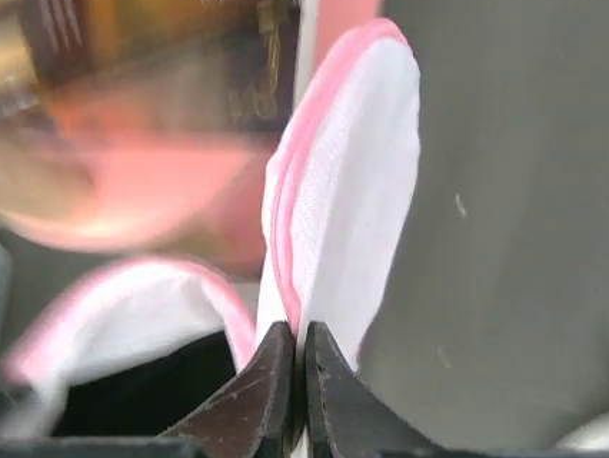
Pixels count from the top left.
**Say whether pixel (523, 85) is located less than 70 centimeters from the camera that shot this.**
yes

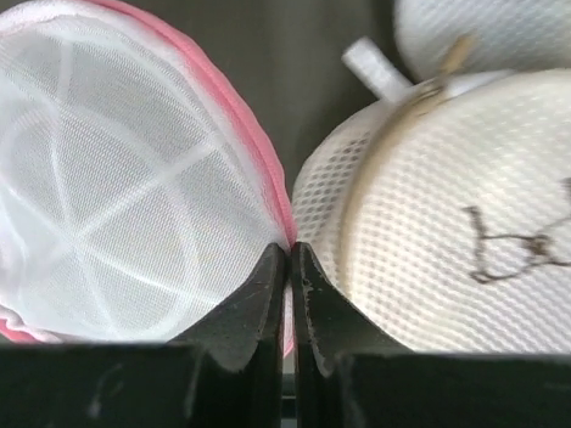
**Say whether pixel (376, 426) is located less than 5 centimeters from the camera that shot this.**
yes

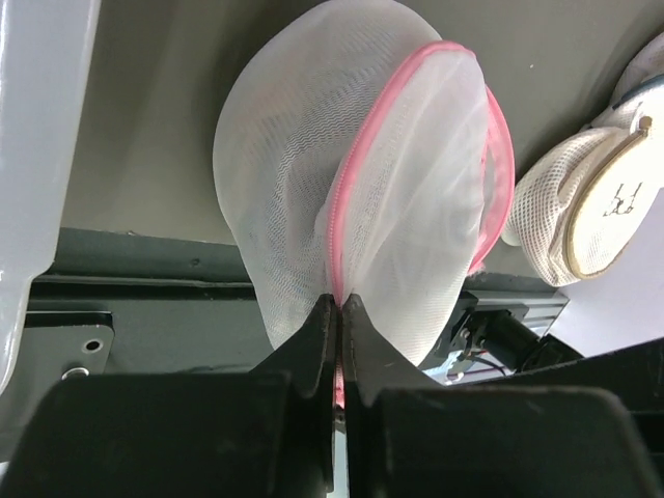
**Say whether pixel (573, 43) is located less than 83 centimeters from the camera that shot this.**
yes

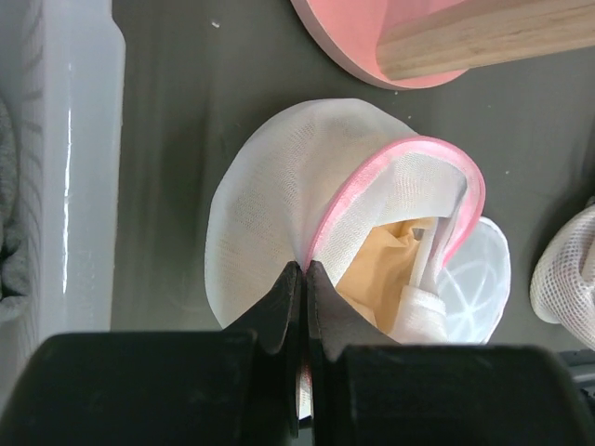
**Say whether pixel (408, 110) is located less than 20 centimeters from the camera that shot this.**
no

